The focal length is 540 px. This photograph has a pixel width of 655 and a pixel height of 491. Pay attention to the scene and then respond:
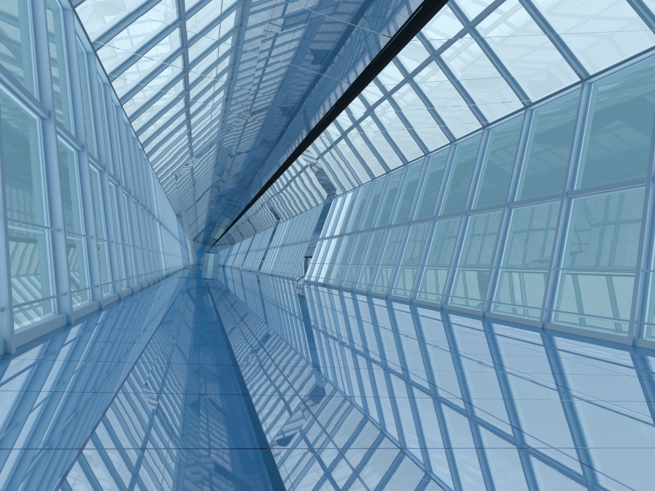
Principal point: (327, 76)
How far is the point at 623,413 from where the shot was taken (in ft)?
10.6

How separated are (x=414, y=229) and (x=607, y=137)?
2143 centimetres

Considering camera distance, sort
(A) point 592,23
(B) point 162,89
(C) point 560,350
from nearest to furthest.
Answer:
1. (C) point 560,350
2. (A) point 592,23
3. (B) point 162,89

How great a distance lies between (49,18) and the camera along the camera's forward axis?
3028cm

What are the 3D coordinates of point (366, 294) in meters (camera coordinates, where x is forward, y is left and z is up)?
(17.69, -1.28, -7.11)

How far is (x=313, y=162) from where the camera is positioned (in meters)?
16.2

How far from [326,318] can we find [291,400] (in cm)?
555

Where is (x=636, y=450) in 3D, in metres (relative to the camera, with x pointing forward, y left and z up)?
(2.50, -1.43, -1.72)

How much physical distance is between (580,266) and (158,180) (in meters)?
30.9

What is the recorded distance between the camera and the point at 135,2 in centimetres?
797

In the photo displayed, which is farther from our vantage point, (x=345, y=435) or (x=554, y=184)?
(x=554, y=184)

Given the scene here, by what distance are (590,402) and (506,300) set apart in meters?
34.4

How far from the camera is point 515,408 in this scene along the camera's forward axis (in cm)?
316

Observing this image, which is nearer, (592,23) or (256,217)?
(592,23)

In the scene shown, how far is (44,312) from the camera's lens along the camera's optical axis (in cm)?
1691

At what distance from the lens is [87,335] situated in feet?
16.4

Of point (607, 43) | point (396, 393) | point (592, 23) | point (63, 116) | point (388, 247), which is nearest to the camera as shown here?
point (396, 393)

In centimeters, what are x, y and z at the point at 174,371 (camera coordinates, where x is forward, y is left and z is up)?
(363, 102, -197)

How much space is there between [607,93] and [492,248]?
2053cm

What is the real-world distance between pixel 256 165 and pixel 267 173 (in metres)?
0.98

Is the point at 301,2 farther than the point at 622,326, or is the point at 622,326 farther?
the point at 622,326

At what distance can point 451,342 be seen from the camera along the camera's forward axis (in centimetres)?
617

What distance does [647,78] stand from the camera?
48339 millimetres
